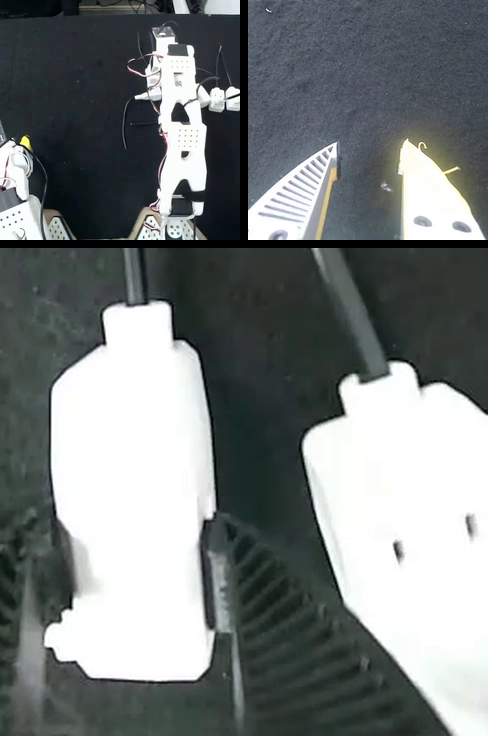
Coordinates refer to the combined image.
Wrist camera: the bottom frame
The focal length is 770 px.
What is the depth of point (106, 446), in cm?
11.7
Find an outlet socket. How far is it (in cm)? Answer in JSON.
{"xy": [434, 527], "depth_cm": 11.6}
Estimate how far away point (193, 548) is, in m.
0.12
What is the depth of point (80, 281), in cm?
12.6
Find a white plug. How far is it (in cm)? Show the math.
Position in the image: (133, 427)
Opposite edges: (130, 305), (130, 680)
Size in the image = 680 - 305 = 375 px
True size ≈ 6.0 cm
Depth = focal length · true size / size in the image = 770 · 6.0 / 375 = 12.3 cm
